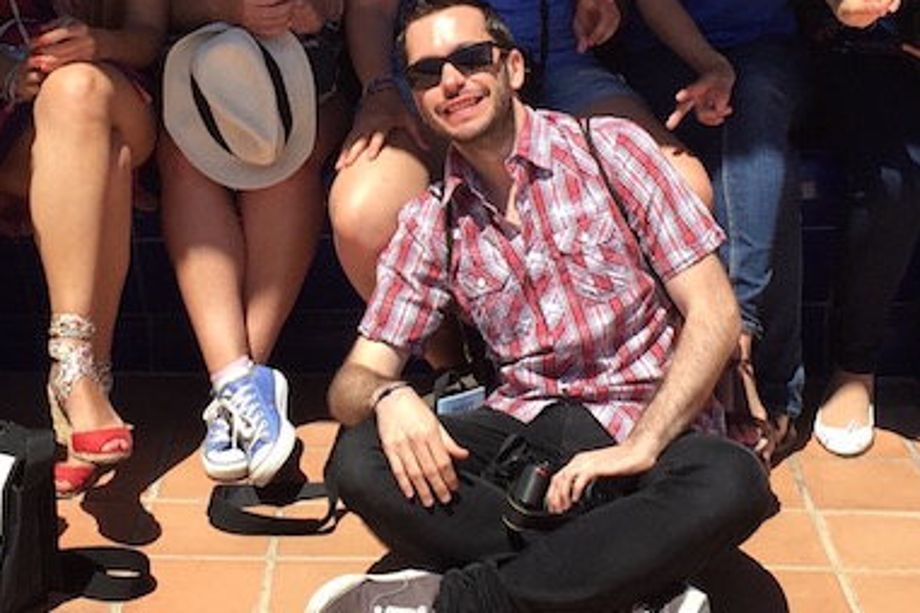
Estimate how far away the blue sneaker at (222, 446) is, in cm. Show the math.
Edge pixels: (210, 401), (238, 484)
Real size across the view ≈ 17.1 cm
Size in pixels = √((238 − 210)² + (484 − 401)²) = 88 px
Focal length ≈ 2000 px
Depth = focal length × real size ÷ size in pixels = 2000 × 17.1 ÷ 88 = 388.6 cm
